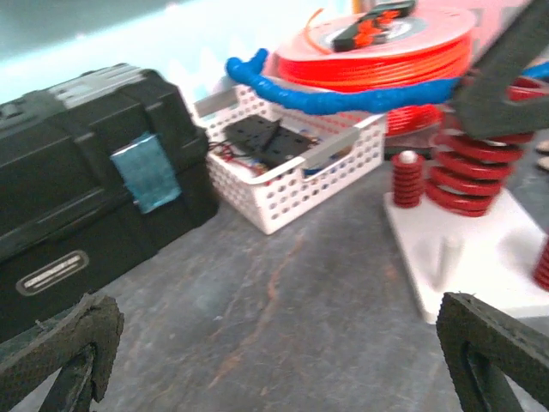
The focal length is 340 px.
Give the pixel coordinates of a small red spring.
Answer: <407, 179>
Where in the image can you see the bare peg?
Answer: <445, 256>
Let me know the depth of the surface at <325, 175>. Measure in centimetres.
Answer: Around 40.2 cm
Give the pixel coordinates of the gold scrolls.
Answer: This photo doesn't show any gold scrolls.
